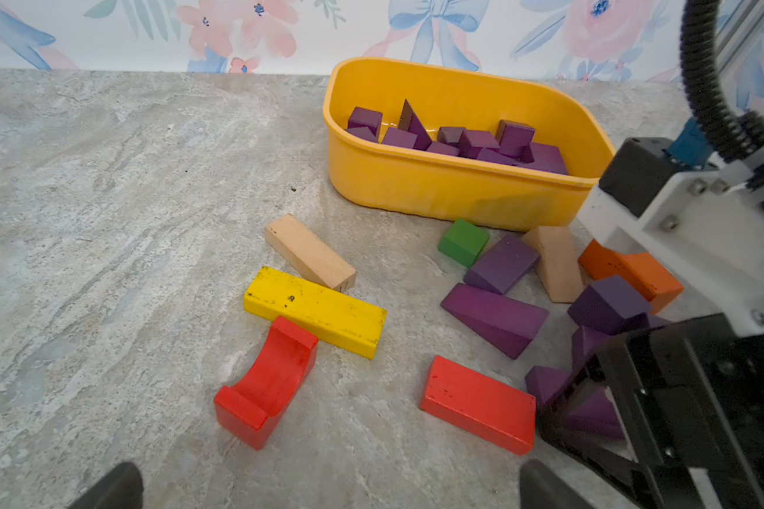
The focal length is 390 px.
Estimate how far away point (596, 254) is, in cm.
31.0
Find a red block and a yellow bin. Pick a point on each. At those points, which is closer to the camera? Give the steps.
Red block: at (473, 402), depth ≈ 22.1 cm
Yellow bin: at (384, 177), depth ≈ 31.0 cm
Depths: 22.1 < 31.0
Closer to the camera: red block
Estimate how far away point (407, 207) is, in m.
0.331
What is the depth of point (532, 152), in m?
0.373
